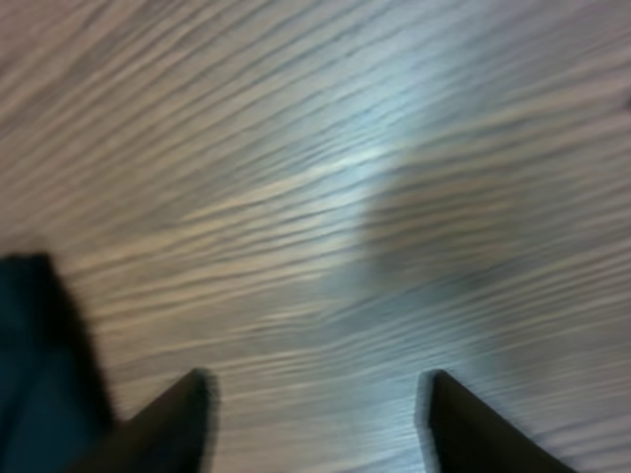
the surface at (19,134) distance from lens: 251 mm
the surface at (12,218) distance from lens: 264 mm
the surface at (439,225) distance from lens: 208 mm
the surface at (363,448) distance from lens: 242 mm
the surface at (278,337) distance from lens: 240 mm
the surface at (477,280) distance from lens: 209 mm
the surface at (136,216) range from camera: 244 mm
